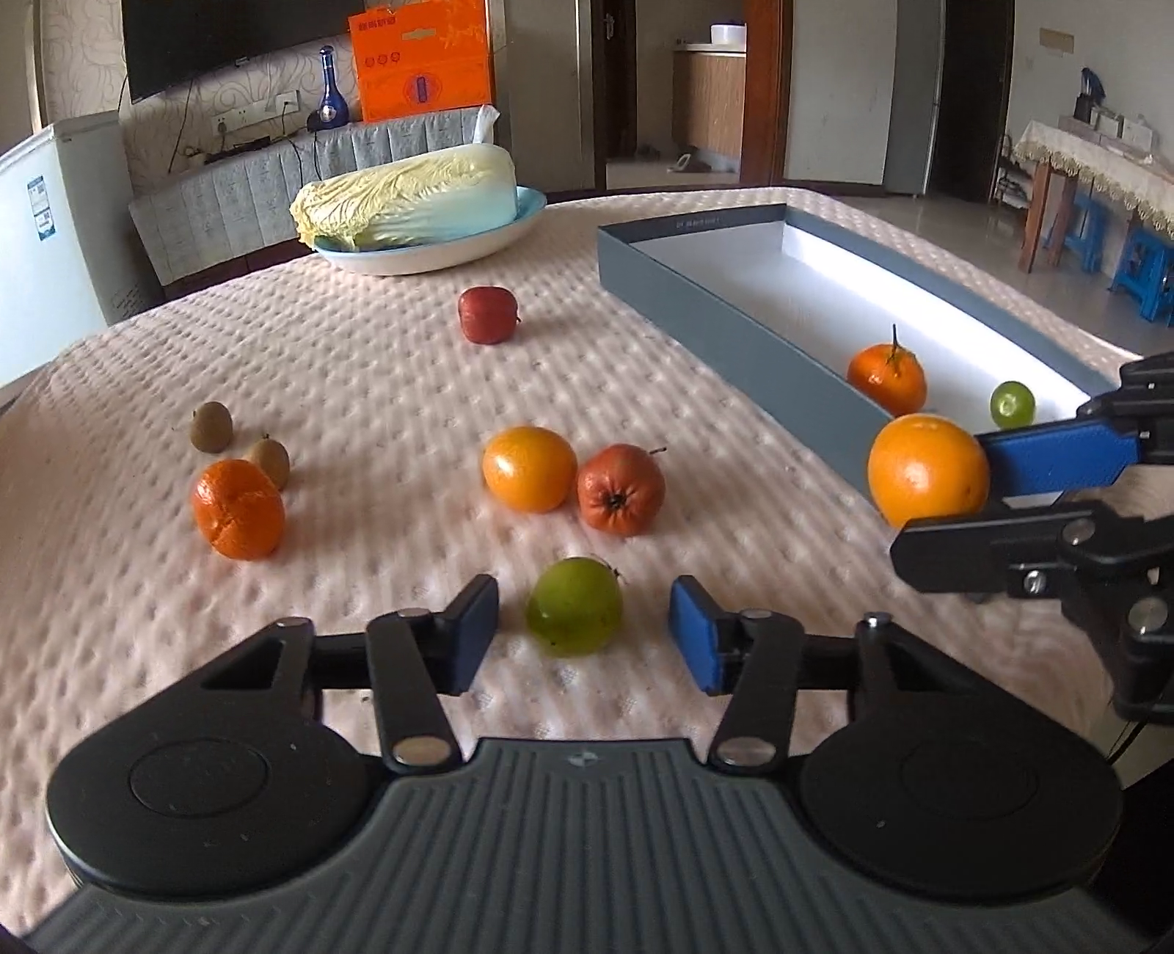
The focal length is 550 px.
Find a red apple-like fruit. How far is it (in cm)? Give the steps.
Location: (621, 489)
Edge pixels: (609, 534), (631, 445)
Size in pixels = √((631 - 609)² + (534 - 445)²) = 92 px
Real size ≈ 3.1 cm
Distance = focal length · real size / size in pixels = 550 · 3.1 / 92 = 18.5 cm
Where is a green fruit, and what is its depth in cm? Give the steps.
Location: (574, 615)
Edge pixels: (574, 557), (574, 657)
Size in pixels = 657 - 557 = 100 px
Real size ≈ 2.9 cm
Distance = focal length · real size / size in pixels = 550 · 2.9 / 100 = 15.9 cm
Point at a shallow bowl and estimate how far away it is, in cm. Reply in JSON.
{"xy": [441, 254], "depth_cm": 37.0}
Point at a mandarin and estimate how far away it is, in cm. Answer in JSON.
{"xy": [237, 508], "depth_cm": 16.7}
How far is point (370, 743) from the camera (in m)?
0.13
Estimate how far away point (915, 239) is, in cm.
47.6
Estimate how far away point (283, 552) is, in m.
0.19
